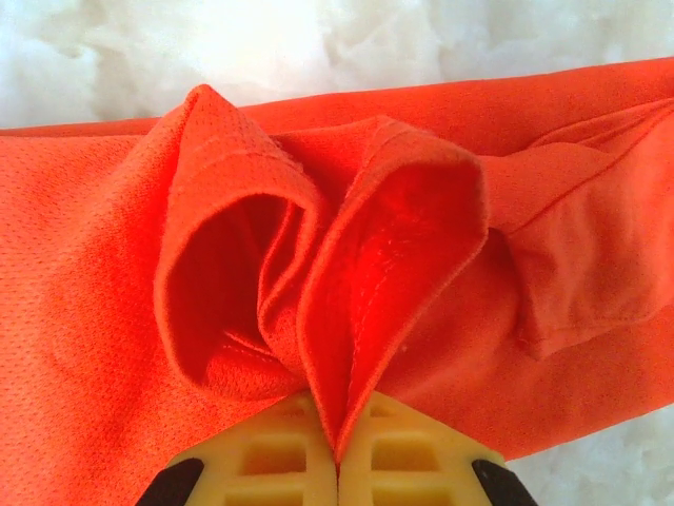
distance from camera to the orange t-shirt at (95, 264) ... 4 inches.
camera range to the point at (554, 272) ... 6 inches.
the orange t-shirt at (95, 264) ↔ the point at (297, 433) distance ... 3 inches.
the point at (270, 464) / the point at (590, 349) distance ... 7 inches.
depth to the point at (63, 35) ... 5 inches.
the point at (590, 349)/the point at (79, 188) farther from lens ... The point at (590, 349).
